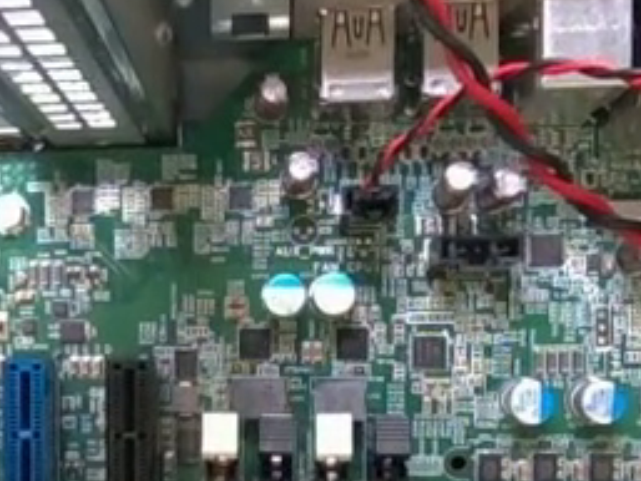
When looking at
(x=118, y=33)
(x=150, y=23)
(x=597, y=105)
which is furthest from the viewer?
(x=597, y=105)

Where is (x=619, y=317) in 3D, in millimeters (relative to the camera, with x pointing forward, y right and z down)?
(199, 56, 15)

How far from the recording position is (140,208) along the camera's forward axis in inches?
7.78

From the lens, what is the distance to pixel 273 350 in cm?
19.5

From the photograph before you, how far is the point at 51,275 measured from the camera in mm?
195

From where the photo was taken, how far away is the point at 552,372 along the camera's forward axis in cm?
19.6

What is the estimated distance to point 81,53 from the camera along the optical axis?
14.1 cm

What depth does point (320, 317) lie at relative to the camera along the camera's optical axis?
19.6cm

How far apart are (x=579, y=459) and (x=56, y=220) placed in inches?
4.43

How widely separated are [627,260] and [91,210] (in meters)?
0.10

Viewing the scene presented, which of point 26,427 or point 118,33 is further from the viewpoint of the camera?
point 26,427

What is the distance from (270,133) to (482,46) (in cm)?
4.2

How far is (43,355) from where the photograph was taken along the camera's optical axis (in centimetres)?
19.3

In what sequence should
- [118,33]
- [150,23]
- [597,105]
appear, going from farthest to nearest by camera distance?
[597,105] → [150,23] → [118,33]

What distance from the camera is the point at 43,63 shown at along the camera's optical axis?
14.6cm

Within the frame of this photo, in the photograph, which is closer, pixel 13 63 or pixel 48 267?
pixel 13 63

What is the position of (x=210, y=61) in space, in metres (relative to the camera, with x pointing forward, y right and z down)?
(0.196, -0.022, -0.034)

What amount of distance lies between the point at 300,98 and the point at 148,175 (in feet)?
0.11

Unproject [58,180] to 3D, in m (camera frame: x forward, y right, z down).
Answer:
(0.198, -0.053, -0.012)

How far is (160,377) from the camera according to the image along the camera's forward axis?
0.19 metres

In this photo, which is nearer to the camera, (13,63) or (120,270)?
(13,63)

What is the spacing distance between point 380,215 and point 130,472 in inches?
2.62

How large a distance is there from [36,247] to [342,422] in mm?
72
